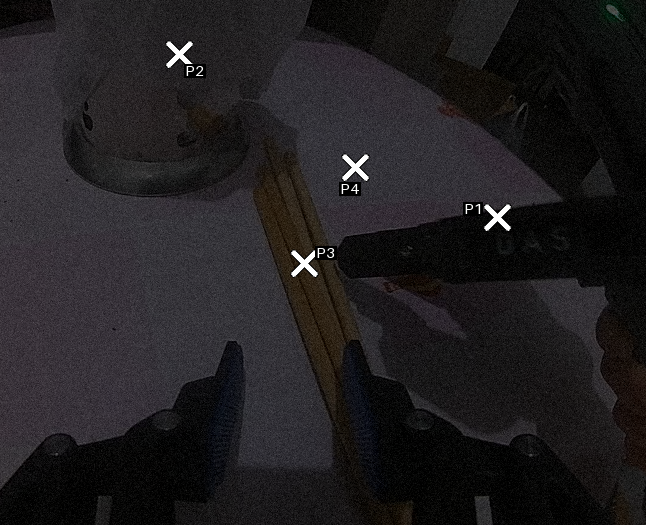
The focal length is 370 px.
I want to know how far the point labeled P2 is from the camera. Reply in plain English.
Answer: The range from the camera to the point labeled P2 is 12.2 cm.
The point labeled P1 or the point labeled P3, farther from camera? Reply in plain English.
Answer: Of the two, the point labeled P1 and the point labeled P3, the farther is the point labeled P3.
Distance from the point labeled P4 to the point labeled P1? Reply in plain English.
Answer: The 3D distance between the point labeled P1 and the point labeled P4 comes to 16.4 cm.
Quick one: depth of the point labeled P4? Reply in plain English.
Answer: From where the picture was taken, the point labeled P4 is about 25.1 cm away.
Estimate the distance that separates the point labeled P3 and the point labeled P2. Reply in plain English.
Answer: As the crow flies, the point labeled P3 to the point labeled P2 is 11.0 cm.
